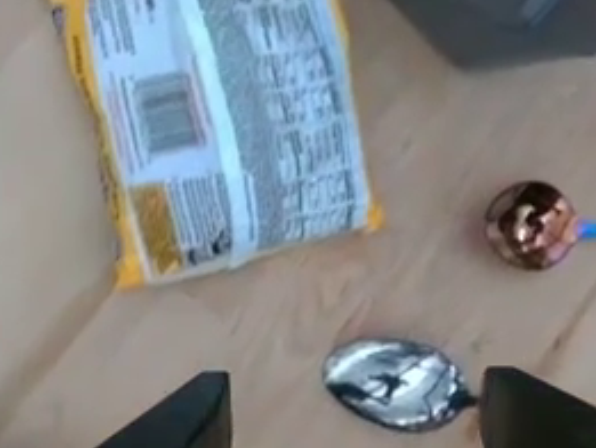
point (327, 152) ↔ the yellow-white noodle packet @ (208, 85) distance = 54 millimetres
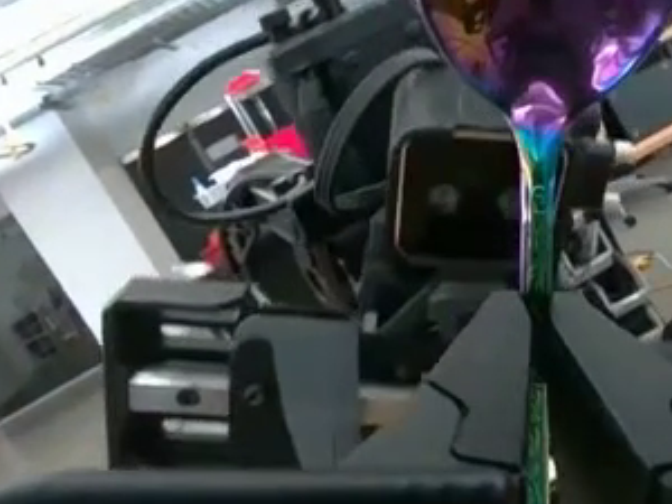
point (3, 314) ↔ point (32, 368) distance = 426 millimetres
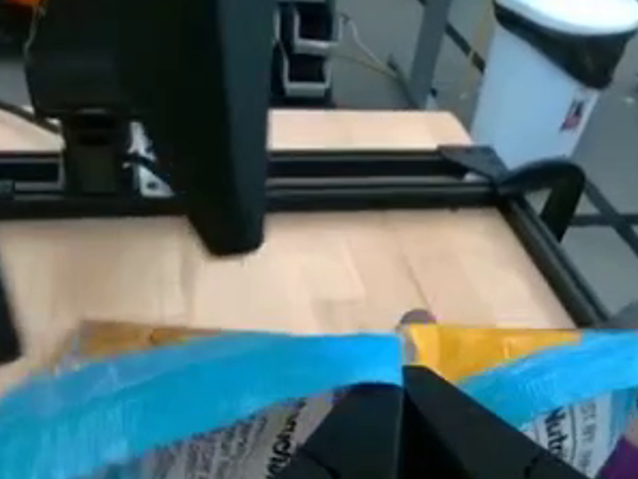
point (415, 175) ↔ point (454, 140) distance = 91 millimetres
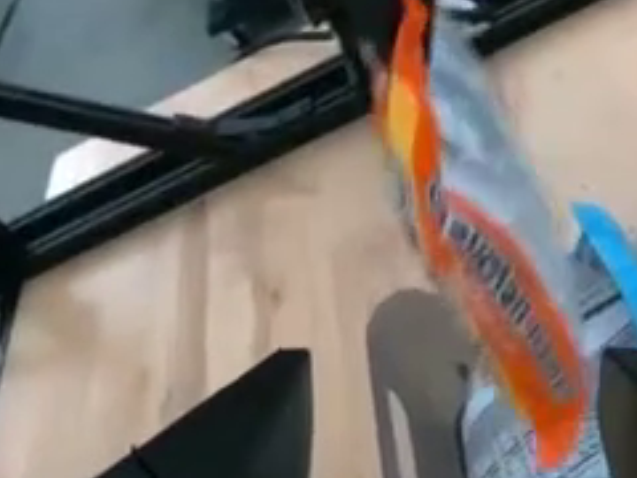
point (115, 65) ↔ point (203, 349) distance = 2762 millimetres
